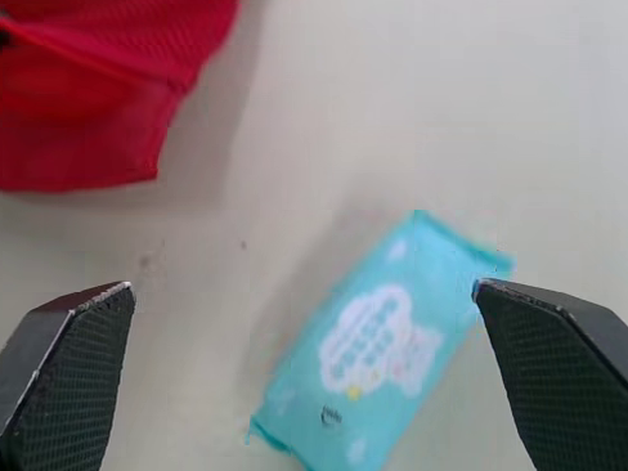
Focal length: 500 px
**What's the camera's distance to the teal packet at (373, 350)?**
6.4 inches.

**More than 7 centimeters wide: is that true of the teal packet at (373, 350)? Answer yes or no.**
No.

